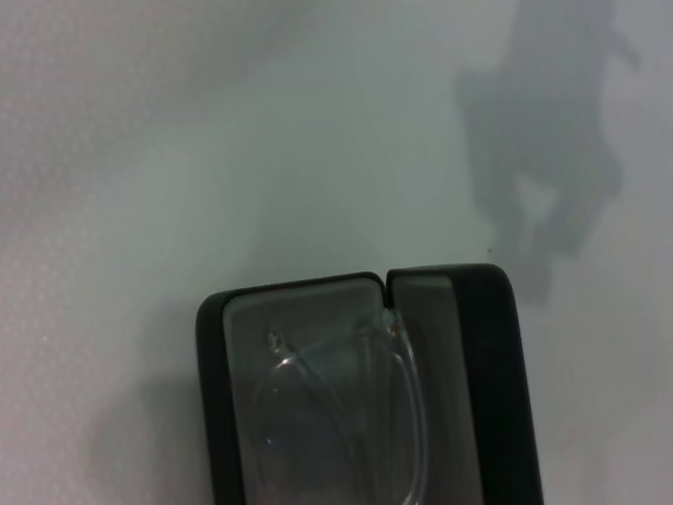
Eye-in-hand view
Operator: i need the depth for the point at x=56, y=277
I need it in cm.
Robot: 20.5 cm from the camera.
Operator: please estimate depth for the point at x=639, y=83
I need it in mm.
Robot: That's 343 mm.
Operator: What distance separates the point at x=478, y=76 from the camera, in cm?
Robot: Estimated at 29.1 cm.
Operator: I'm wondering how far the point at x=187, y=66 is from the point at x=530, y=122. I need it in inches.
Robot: About 5.9 in.
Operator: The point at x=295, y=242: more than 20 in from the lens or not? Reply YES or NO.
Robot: NO
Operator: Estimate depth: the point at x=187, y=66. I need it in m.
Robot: Approximately 0.229 m.
